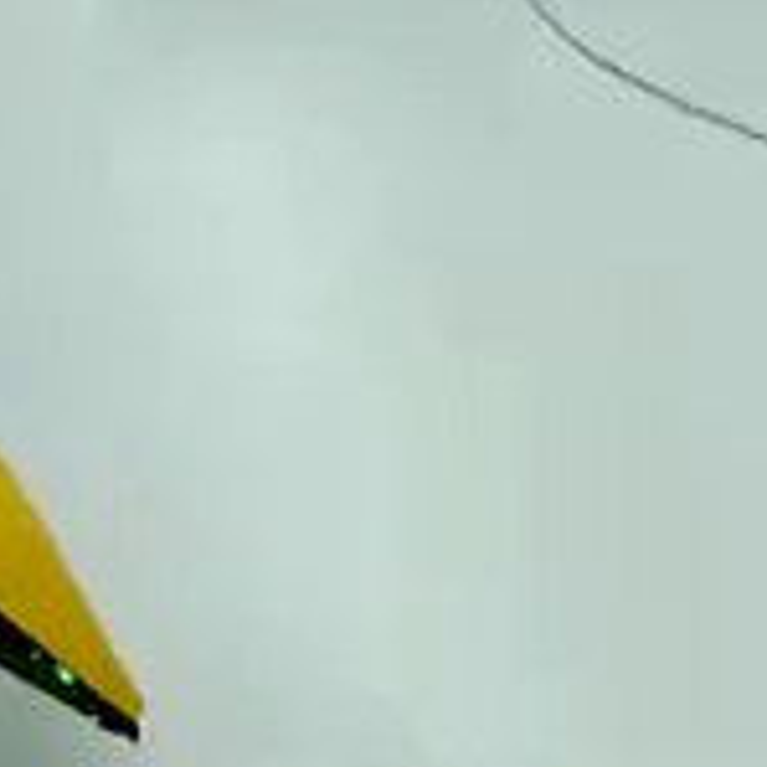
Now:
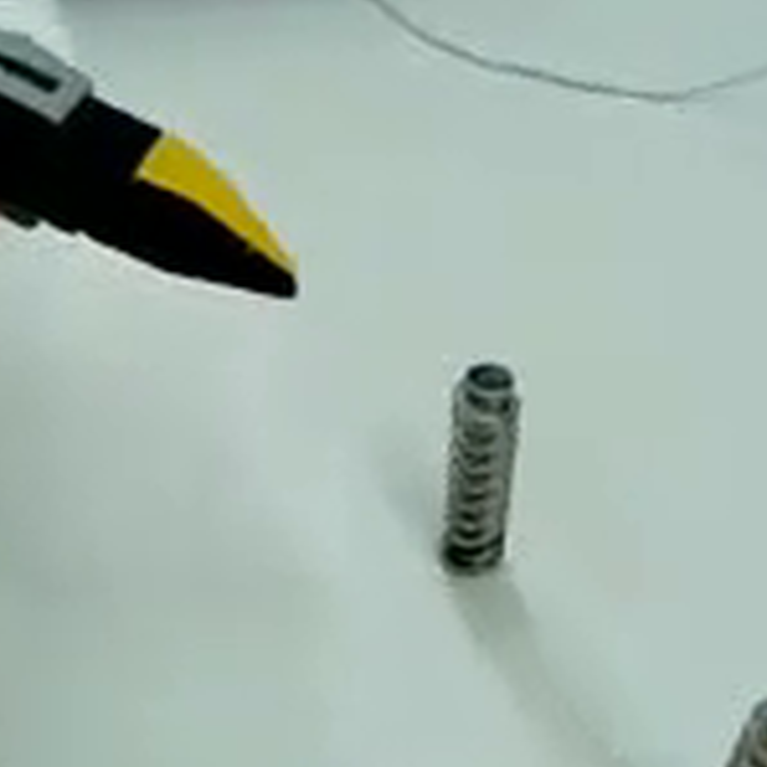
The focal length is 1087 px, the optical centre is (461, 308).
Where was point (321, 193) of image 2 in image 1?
[349, 277]
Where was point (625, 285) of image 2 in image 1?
[744, 509]
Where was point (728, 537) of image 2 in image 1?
out of view
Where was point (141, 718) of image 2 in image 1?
out of view
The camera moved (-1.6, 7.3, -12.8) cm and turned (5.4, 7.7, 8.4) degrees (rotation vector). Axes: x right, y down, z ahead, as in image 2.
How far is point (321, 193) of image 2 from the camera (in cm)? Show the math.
Same point in image 1: (349, 277)
Lens distortion: small
With the camera's turn undone = (349, 277) rotated by (-5.4, -7.7, -8.4) degrees = (202, 408)
Disparity in y = 408 − 193 = 215 px
Pixels from centre = 408 − 308 = 100 px
Depth = (focal length × move down − pixels from centre × move ahead) ÷ disparity = (1087 × 7.3 − 100 × (-12.8)) ÷ 215 = (7935.1 − (-1280)) ÷ 215 = 9215.1 ÷ 215 = 42.9 cm
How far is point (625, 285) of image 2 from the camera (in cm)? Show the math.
Same point in image 1: (744, 509)
Lens distortion: too large to triangulate
Depth by eye ≈ 38.6 cm
